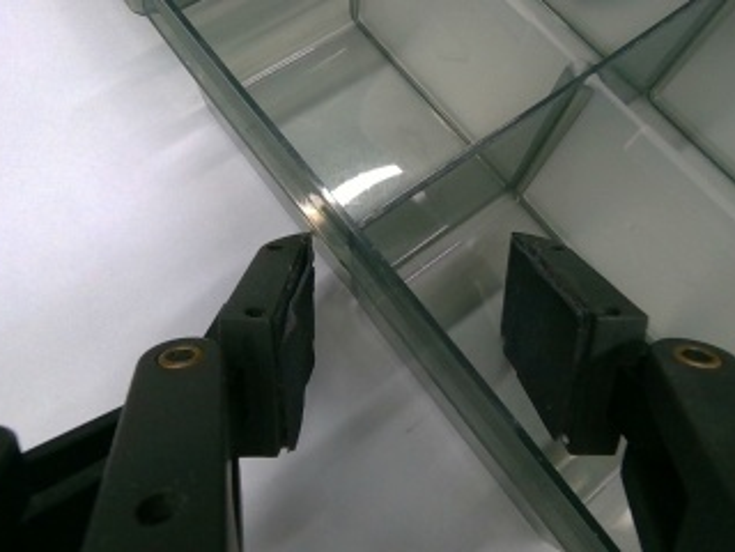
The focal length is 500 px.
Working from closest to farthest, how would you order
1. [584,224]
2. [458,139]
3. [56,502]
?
[56,502]
[584,224]
[458,139]

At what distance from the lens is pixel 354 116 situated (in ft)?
0.416

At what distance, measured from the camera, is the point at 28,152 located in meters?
0.122

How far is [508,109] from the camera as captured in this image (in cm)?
10.5

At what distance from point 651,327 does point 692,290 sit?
0.012 metres

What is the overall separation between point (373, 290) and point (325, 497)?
5.1 cm

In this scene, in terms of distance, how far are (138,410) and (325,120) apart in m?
0.092

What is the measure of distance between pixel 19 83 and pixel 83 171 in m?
0.032

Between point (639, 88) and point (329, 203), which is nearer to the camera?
point (329, 203)

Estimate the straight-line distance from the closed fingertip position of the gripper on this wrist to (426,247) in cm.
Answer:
1.4

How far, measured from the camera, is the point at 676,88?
0.398 feet

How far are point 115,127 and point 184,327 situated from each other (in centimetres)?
5.5

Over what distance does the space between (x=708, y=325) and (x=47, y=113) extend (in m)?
0.156

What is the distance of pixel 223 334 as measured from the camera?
6.4 cm

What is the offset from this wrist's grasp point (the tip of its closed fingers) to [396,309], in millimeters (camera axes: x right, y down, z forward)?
(-8, -3, -43)

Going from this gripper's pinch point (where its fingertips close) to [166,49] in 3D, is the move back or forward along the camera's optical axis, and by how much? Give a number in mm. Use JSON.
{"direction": "forward", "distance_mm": 19}

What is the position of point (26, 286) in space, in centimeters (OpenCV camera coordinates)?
(-7.5, 0.2, 11.1)

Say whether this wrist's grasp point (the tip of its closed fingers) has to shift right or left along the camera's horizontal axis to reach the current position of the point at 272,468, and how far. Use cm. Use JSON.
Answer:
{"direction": "left", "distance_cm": 3.1}

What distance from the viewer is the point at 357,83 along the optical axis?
13.0 centimetres

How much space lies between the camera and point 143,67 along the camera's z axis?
0.130m

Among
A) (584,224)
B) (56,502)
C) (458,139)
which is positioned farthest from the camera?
(458,139)

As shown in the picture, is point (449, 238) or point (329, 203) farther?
point (449, 238)

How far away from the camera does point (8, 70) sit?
12.9cm

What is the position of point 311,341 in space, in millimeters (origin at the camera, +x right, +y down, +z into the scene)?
(-11, 13, 103)

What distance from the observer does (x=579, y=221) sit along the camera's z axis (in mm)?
105

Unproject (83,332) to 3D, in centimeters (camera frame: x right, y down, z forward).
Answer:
(-6.1, 1.2, 10.8)

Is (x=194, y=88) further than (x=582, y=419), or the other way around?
(x=194, y=88)
